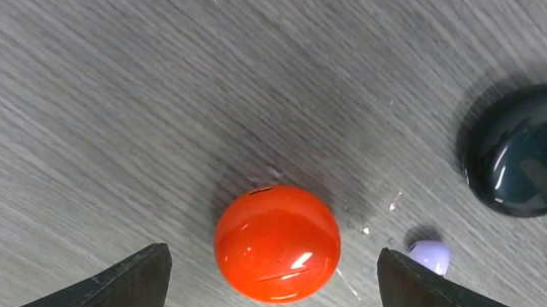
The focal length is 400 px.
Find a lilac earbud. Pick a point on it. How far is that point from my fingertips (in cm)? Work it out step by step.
Where the fingertips would meet: at (272, 254), depth ≈ 14.9 cm
Lilac earbud: at (430, 257), depth ≈ 16.1 cm
Ahead = object depth - fingertip depth = 16.1 - 14.9 = 1.2 cm
Right of the fingertips ≈ 6.4 cm
Down from the fingertips ≈ 0.2 cm
Straight-line distance = sqrt(ahead^2 + right^2 + down^2) = sqrt(1.2^2 + 6.4^2 + 0.2^2) = 6.5 cm
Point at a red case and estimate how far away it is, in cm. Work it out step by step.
Location: (278, 243)
Edge pixels: (215, 261), (338, 230)
Apparent span = sqrt((338 - 215)^2 + (261 - 230)^2) = 127 px
Actual span ≈ 4.8 cm
Depth = focal length * actual span / apparent span = 400 * 4.8 / 127 = 15.1 cm
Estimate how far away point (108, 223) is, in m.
0.161
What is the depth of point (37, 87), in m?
0.136
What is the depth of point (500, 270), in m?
0.178
